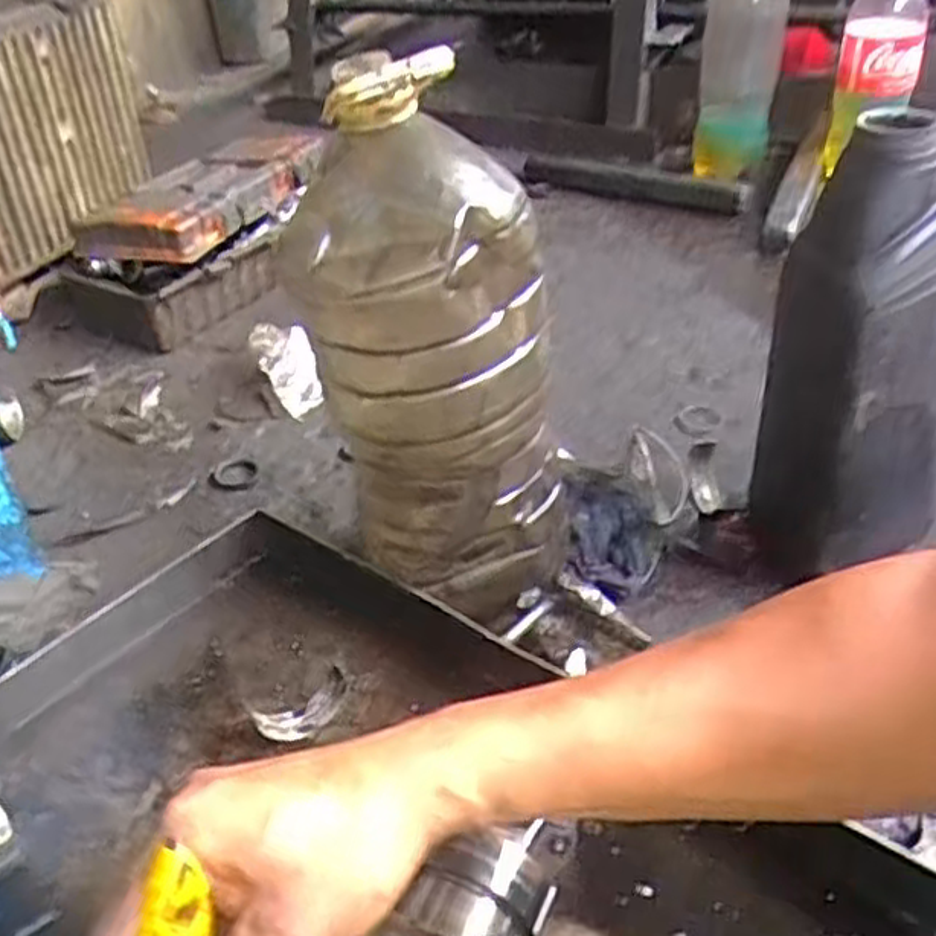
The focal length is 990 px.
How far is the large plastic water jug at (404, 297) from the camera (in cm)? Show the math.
Edge pixels: (382, 50), (462, 613)
Physical size ≈ 38.6 cm
Apparent size = √((462 - 382)² + (613 - 50)²) = 569 px
Depth = focal length · physical size / apparent size = 990 · 38.6 / 569 = 67.2 cm
